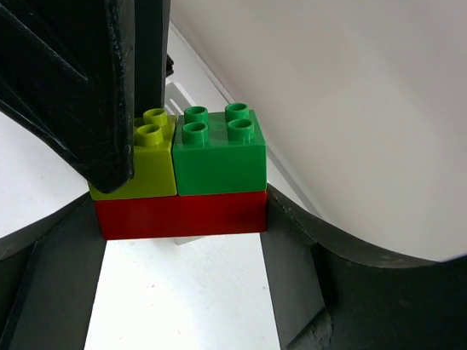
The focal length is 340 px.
**Question:** With the camera turned upside down around its lens axis, which side of the green brick seen at (220, 155) would the yellow-green brick seen at (144, 169) be on, left or right?
Options: right | left
**Answer:** right

**Question:** Suppose the frame gets spun around a half turn. Would the green brick seen at (220, 155) then be to the right or left of the yellow-green brick seen at (144, 169)?
Options: right | left
**Answer:** left

